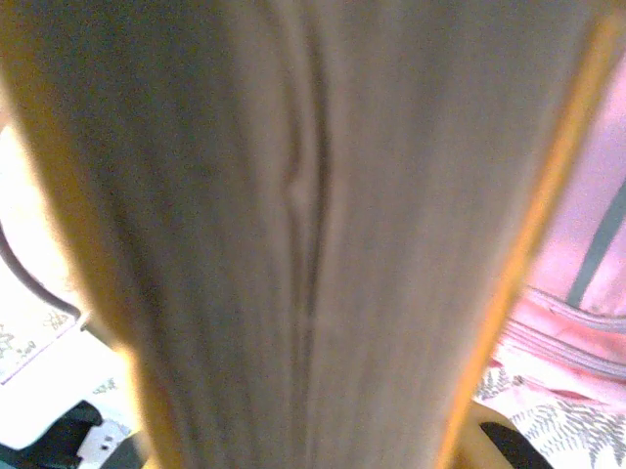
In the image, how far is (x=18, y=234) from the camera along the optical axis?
2.095 ft

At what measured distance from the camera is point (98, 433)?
41.4cm

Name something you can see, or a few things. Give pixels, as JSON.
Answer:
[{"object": "soft pink fabric backpack", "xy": [559, 337]}]

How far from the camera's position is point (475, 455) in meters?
0.054

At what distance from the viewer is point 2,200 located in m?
0.633

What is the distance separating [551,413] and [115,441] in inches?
17.22

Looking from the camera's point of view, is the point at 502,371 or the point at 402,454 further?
the point at 502,371

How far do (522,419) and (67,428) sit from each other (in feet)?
1.521

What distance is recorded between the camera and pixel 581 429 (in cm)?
30.0

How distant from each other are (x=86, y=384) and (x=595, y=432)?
16.43 inches

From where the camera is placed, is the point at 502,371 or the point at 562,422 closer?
the point at 562,422

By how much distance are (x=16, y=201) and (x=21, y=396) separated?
0.438m

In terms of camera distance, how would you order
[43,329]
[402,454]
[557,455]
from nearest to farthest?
[402,454]
[557,455]
[43,329]

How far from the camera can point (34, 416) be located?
34.2cm

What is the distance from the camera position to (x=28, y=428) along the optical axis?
34.6 cm

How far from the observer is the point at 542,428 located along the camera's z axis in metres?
0.327

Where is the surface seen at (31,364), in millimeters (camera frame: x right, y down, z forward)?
(-247, 114, 328)

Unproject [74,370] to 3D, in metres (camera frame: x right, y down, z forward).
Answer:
(-0.206, 0.117, 0.322)
